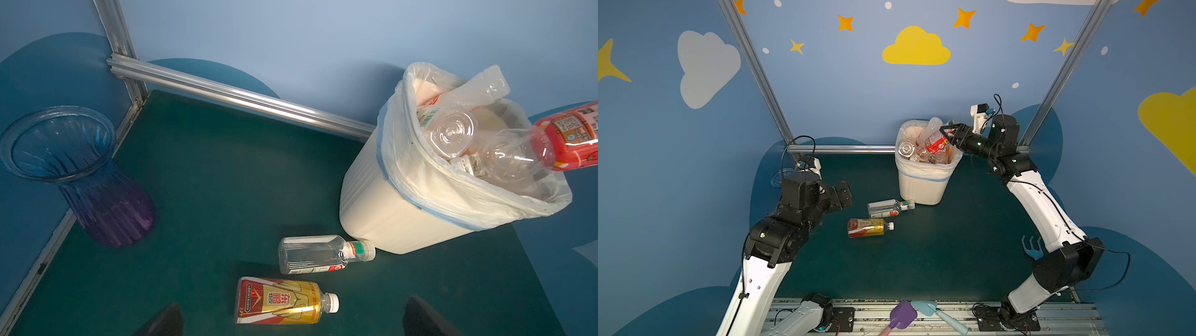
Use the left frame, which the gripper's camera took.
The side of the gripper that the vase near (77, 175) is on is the left.
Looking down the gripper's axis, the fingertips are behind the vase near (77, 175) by 16.9 cm.
